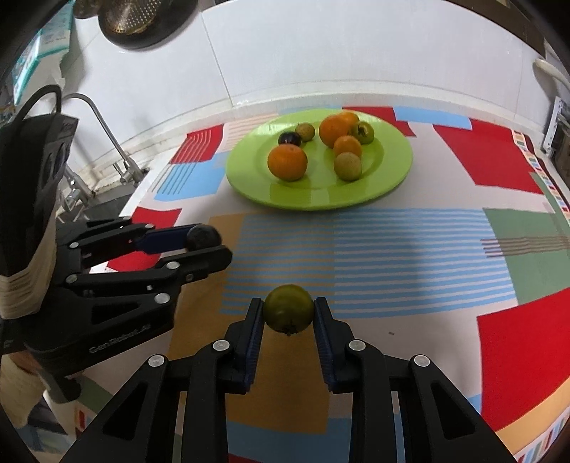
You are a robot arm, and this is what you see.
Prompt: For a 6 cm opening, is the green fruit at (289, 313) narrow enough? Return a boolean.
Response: true

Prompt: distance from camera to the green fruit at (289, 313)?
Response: 10.2 cm

